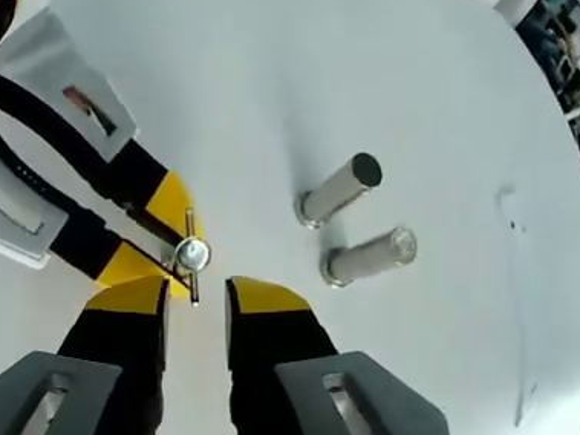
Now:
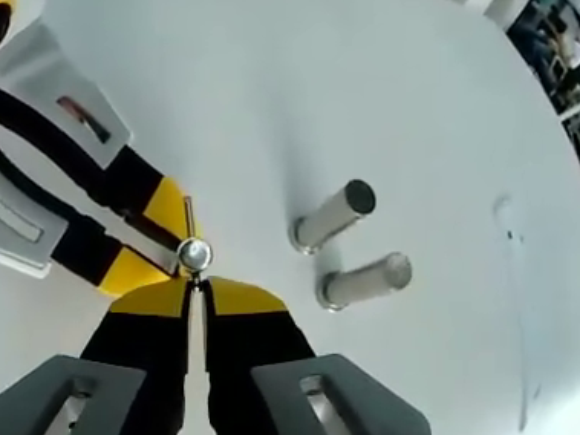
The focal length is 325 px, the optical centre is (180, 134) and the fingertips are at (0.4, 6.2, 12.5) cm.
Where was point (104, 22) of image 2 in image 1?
[115, 1]
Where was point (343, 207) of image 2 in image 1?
[350, 180]
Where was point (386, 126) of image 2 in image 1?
[393, 107]
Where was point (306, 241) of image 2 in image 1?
[312, 215]
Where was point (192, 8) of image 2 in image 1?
out of view
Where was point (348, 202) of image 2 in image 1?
[354, 175]
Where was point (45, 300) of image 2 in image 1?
[46, 290]
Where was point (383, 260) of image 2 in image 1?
[388, 235]
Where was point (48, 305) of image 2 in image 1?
[48, 295]
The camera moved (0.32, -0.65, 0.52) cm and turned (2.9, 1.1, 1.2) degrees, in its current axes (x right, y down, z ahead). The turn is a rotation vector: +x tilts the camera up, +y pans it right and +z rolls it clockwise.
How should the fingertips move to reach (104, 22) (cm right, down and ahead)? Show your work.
Same point in image 1: (115, 1)
Lens distortion: small
With the camera's turn undone = (115, 1) rotated by (-2.9, -1.1, -1.2) degrees = (107, 21)
Shift in x = 107 − 104 = 3 px, too small to triangulate
Depth ≈ 28.2 cm
Right of the camera ≈ -7.0 cm
Down from the camera ≈ -10.4 cm
From the fingertips = (right, down, depth) − fingertips = (-7.0, -10.4, 28.2) − (0.4, 6.2, 12.5) = (-7.4, -16.6, 15.7) cm
Between the fingers? no
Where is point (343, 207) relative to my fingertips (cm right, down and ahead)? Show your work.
Same point in image 1: (350, 180)
Lens distortion: too large to triangulate
Depth ≈ 13.9 cm
Right of the camera ≈ 7.8 cm
Down from the camera ≈ 3.5 cm
From the fingertips = (right, down, depth) − fingertips = (7.8, 3.5, 13.9) − (0.4, 6.2, 12.5) = (7.4, -2.7, 1.4) cm
Between the fingers? no
